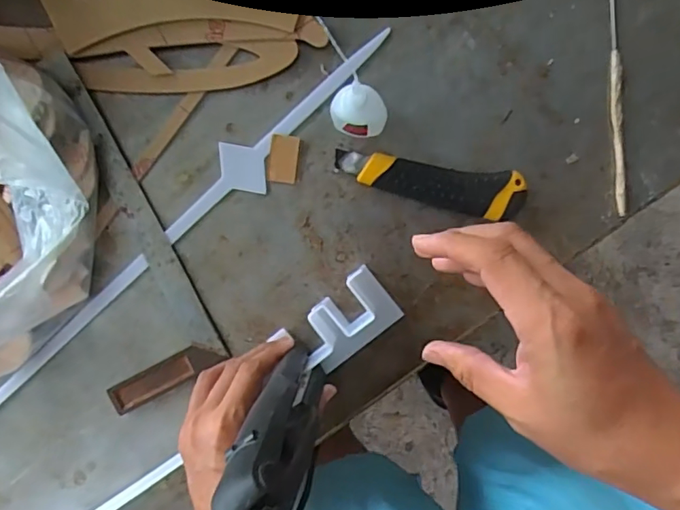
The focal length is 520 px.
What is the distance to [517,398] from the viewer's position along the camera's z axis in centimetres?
26.6

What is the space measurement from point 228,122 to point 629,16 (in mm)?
344

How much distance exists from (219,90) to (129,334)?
23.0 centimetres

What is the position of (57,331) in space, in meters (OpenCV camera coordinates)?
(-0.250, 0.068, 0.463)

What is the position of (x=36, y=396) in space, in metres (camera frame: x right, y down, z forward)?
(-0.278, 0.130, 0.480)

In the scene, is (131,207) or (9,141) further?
(131,207)

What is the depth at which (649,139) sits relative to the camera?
432 mm

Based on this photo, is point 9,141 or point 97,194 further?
point 97,194

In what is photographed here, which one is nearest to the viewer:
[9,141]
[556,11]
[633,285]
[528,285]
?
[528,285]

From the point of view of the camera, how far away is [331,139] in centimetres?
45.0

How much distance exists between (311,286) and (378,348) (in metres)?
0.08

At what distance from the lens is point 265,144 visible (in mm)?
454

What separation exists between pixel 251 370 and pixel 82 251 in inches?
7.29

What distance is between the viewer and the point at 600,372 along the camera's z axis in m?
0.24

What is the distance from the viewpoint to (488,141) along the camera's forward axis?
0.45m

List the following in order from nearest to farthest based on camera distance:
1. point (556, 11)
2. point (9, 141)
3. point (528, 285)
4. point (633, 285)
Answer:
point (528, 285) < point (9, 141) < point (556, 11) < point (633, 285)

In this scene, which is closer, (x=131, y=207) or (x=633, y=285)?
(x=131, y=207)

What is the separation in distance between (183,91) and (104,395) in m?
0.28

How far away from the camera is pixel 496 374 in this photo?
0.28m

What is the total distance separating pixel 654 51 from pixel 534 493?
417 millimetres

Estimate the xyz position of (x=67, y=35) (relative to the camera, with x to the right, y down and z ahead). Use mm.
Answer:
(-237, -190, 455)

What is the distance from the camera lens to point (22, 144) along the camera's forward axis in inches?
13.06

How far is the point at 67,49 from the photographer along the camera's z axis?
0.45 meters
